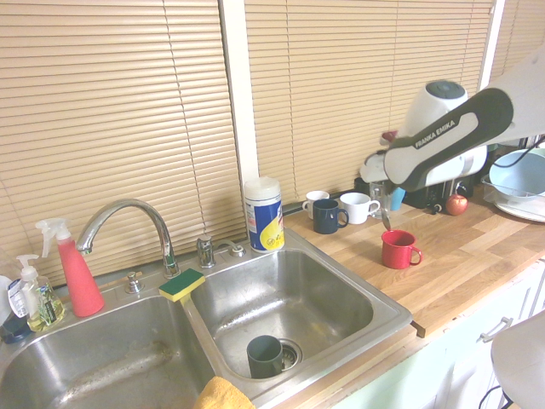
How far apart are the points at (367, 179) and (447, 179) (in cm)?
21.0
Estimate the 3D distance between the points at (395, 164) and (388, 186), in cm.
26.9
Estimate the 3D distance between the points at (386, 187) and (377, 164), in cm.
16.1
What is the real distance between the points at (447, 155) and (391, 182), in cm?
33.4
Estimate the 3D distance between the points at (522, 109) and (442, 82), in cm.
23.3
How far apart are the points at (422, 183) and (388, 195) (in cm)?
32.1
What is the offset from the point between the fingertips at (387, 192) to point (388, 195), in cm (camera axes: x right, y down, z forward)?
-0.2, 0.7, -1.2
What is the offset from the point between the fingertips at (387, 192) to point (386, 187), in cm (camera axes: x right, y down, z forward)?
-1.2, -1.3, -2.1
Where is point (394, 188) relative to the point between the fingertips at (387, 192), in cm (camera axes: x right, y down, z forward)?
0.5, -1.0, -3.7
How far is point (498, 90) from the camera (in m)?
0.43
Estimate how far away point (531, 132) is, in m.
0.43
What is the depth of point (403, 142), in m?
0.59
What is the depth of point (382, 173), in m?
0.78
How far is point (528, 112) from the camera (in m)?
0.41
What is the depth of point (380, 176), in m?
0.79
